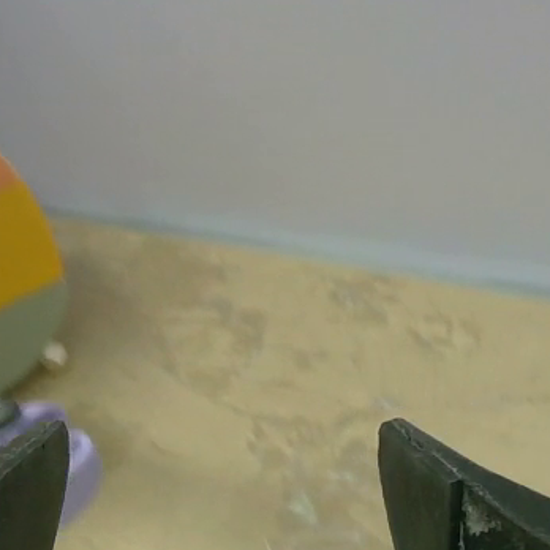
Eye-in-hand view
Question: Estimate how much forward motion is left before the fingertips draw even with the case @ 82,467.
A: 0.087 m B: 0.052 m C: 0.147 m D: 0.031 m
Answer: B

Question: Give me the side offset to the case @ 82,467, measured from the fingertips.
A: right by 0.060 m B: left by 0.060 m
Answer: B

